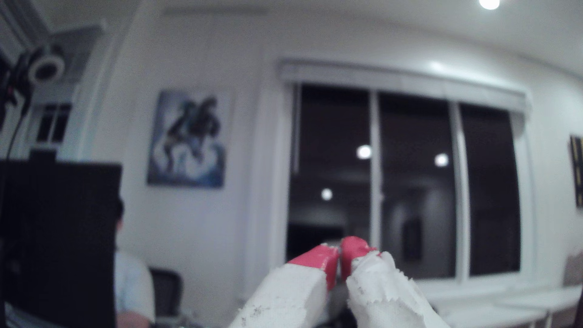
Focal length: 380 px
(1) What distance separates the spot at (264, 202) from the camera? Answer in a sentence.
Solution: I'd estimate 1.80 m.
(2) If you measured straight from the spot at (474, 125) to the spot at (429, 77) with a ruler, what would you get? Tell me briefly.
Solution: ~0.41 m
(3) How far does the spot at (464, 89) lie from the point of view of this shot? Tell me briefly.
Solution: Close to 2.01 m.
